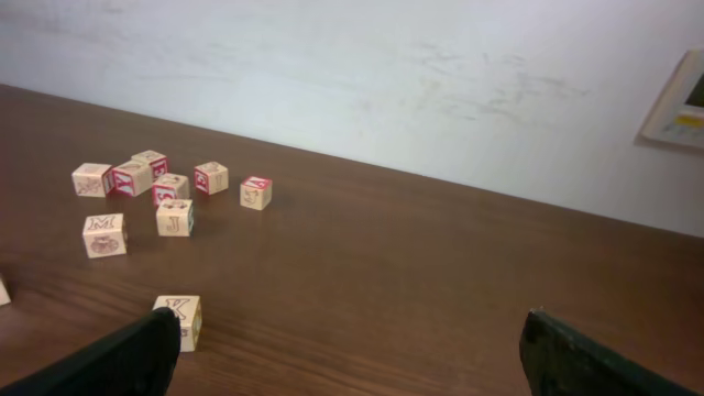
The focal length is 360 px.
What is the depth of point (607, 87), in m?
0.512
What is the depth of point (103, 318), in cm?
28.2
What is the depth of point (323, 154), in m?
0.643
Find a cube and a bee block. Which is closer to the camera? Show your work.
Cube: at (103, 229), depth ~ 33.0 cm
Bee block: at (94, 183), depth ~ 41.1 cm
Compare the depths: 33.0 < 41.1
Closer: cube
